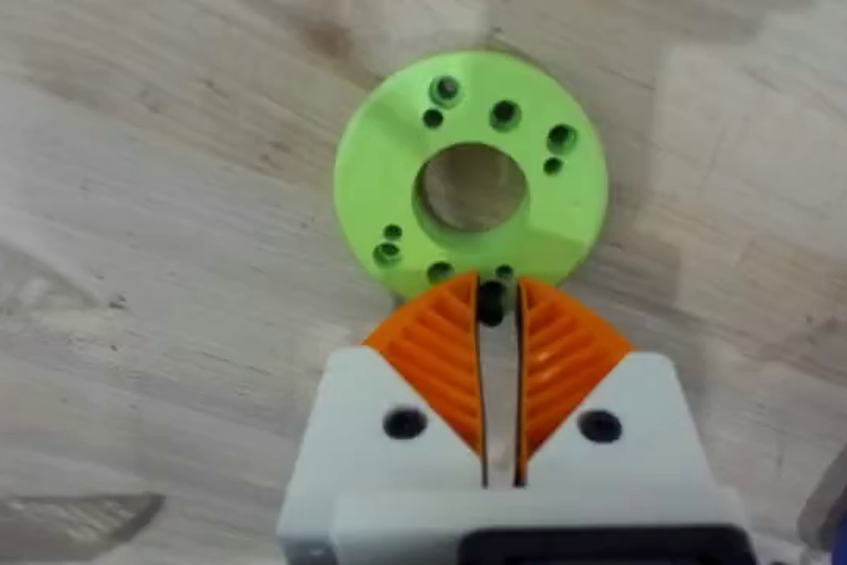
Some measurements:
Input: the lime-green disc how wide
Tell me briefly.
Output: I'd say 3.3 inches.
Input: depth of the lime-green disc
Tell me briefly.
Output: Close to 6.6 inches.
